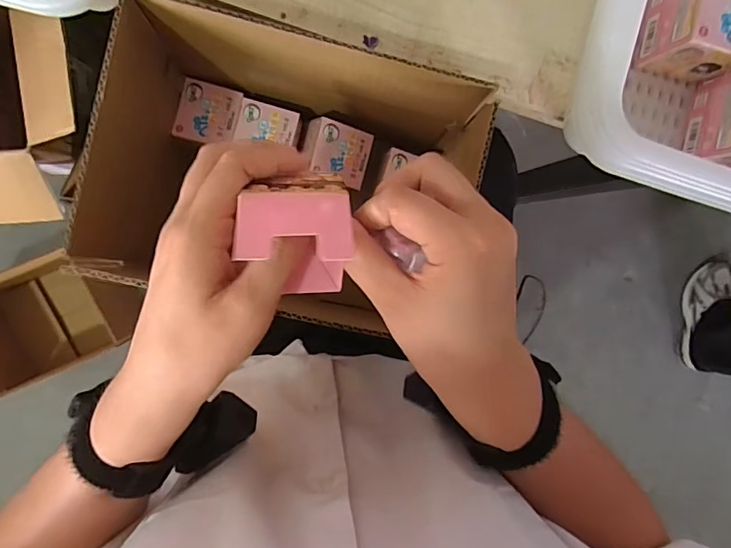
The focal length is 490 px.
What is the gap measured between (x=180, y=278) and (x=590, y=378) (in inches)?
48.80

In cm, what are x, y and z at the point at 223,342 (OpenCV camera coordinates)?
(-7.2, 3.5, 25.2)

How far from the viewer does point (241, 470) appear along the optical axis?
1.084 feet

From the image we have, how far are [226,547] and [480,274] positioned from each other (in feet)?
0.61

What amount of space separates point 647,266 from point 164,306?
120.1 cm

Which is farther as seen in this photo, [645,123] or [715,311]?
[715,311]

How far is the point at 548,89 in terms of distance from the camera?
42.2cm

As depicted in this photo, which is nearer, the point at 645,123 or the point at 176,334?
the point at 176,334

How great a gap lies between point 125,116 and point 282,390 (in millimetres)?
258

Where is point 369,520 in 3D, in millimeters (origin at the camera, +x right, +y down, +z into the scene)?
(2, 137, 272)

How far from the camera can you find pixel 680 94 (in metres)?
0.41

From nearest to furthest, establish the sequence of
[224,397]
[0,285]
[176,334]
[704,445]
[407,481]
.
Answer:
1. [176,334]
2. [407,481]
3. [224,397]
4. [0,285]
5. [704,445]

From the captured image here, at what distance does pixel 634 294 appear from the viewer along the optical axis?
119.9cm

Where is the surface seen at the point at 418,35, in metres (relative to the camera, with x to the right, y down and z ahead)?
(0.045, -0.202, 0.411)

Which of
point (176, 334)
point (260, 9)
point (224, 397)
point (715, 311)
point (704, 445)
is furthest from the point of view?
point (704, 445)

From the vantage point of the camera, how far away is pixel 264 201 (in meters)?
0.26

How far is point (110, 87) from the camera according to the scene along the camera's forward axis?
13.89 inches

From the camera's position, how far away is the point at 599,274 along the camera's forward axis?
3.996ft

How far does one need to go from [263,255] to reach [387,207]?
0.07 m

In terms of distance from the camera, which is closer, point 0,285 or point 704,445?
point 0,285

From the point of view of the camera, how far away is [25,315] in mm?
1057

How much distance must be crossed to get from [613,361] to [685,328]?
7.67 inches

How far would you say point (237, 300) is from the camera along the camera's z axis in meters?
0.25
